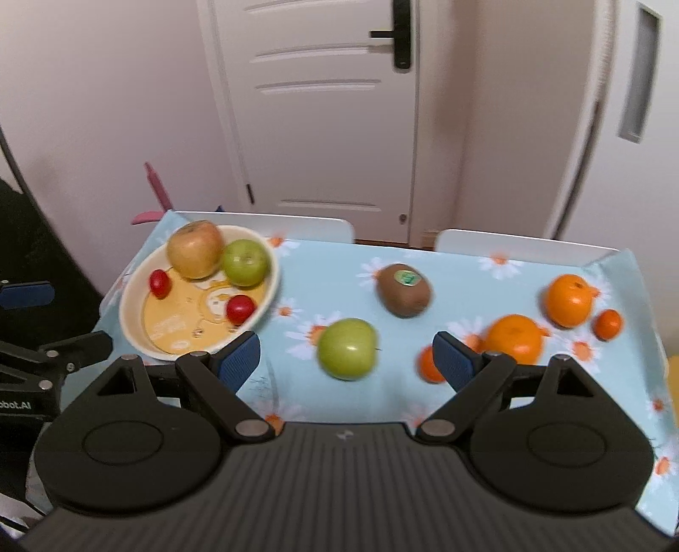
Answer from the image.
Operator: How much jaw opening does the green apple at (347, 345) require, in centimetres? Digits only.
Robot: 4.9
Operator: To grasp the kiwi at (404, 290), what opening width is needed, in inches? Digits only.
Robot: 2.0
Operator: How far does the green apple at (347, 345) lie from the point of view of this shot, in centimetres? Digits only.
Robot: 25.1
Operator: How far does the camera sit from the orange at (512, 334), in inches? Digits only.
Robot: 9.7
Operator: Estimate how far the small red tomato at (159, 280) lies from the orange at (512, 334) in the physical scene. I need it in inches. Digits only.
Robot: 15.2
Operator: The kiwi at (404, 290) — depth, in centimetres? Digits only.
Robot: 30.5
